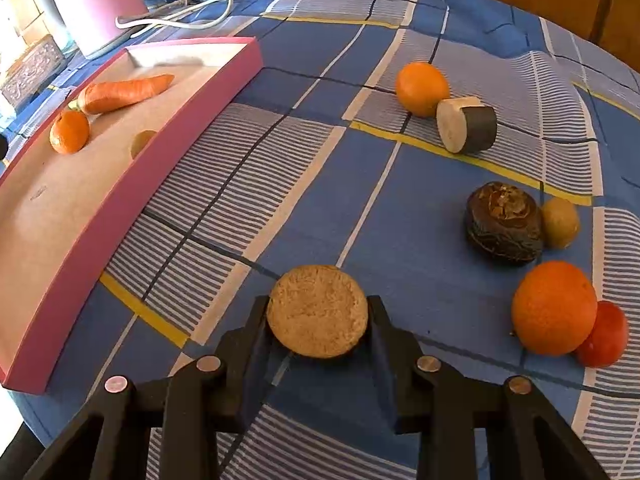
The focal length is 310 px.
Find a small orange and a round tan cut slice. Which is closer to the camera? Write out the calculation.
Small orange: at (421, 84), depth ≈ 17.2 cm
Round tan cut slice: at (317, 310), depth ≈ 10.5 cm
Depths: 10.5 < 17.2
Closer to the camera: round tan cut slice
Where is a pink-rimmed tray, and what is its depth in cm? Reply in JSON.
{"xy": [56, 215], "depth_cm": 17.4}
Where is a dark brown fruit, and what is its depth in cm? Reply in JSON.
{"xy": [503, 220], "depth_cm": 11.8}
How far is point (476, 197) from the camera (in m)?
0.130
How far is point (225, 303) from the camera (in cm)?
13.1
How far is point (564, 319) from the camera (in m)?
0.084
